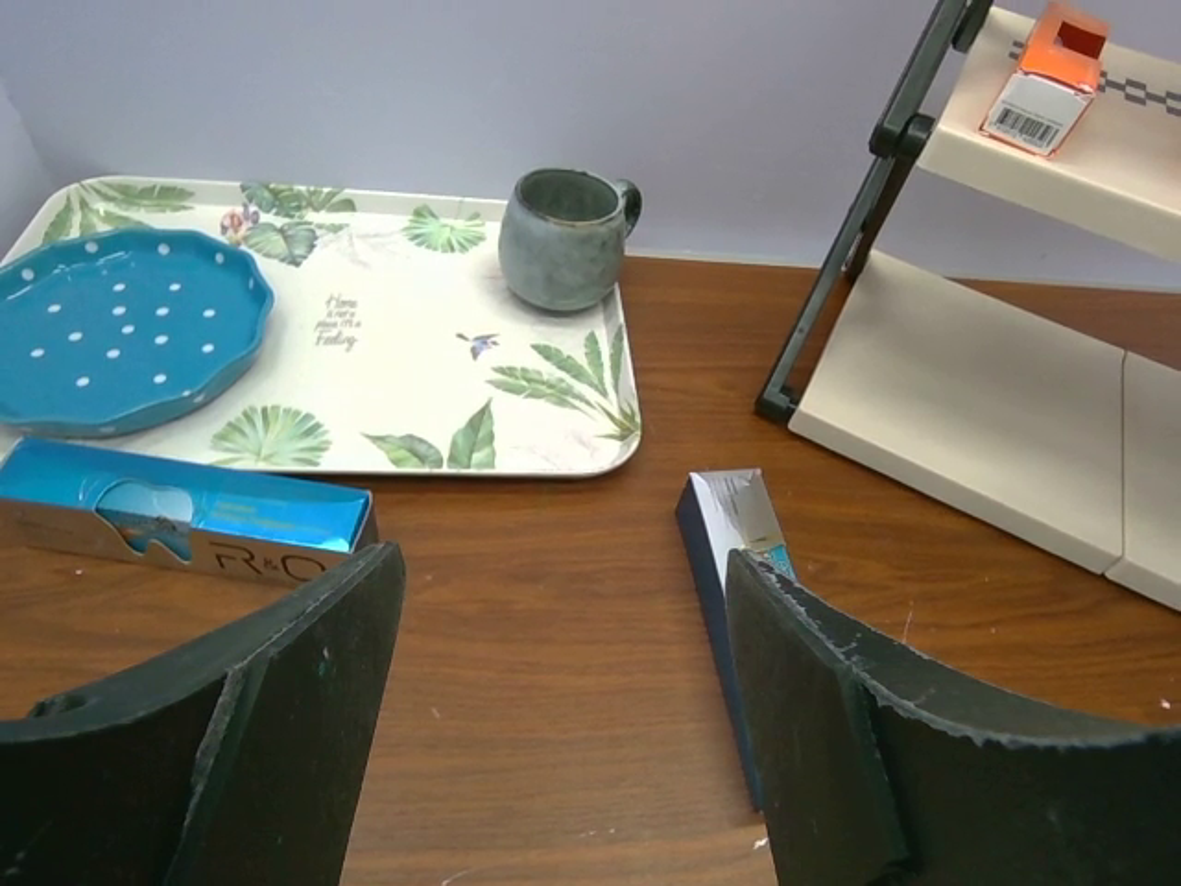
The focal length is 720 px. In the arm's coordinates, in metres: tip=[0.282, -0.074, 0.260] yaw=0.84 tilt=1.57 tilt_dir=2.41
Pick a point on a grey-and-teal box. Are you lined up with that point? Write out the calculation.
Grey-and-teal box: pixel (80, 499)
Where the gripper would land, going straight down: (514, 854)
Offset right in the image ≈ -0.235 m
Offset up in the image ≈ 0.144 m
Image right, in the arm's axes = (cos(yaw), sin(yaw)) = (cos(0.84), sin(0.84)) = (0.667, 0.745)
Image up, in the arm's axes = (-sin(yaw), cos(yaw)) = (-0.745, 0.667)
Move = offset right × image right + offset up × image up = -0.235 × (0.667, 0.745) + 0.144 × (-0.745, 0.667) = (-0.264, -0.079) m
Target = tip + move = (0.282, -0.074) + (-0.264, -0.079) = (0.018, -0.153) m
Length of the move = √((-0.264)² + (-0.079)²) = 0.276 m
Lined up (within 0.02 m)? 0.276 ≥ 0.02, so no
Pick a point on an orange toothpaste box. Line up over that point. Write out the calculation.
Orange toothpaste box: pixel (1052, 87)
Where the gripper would land, going straight down: (514, 854)
Offset right in the image ≈ 0.215 m
Offset up in the image ≈ 0.260 m
Image right, in the arm's axes = (cos(yaw), sin(yaw)) = (cos(0.84), sin(0.84)) = (0.667, 0.745)
Image up, in the arm's axes = (-sin(yaw), cos(yaw)) = (-0.745, 0.667)
Move = offset right × image right + offset up × image up = 0.215 × (0.667, 0.745) + 0.260 × (-0.745, 0.667) = (-0.050, 0.334) m
Target = tip + move = (0.282, -0.074) + (-0.050, 0.334) = (0.232, 0.260) m
Length of the move = √((-0.050)² + 0.334²) = 0.338 m
Lined up already (within 0.02 m)? 0.338 ≥ 0.02, so no
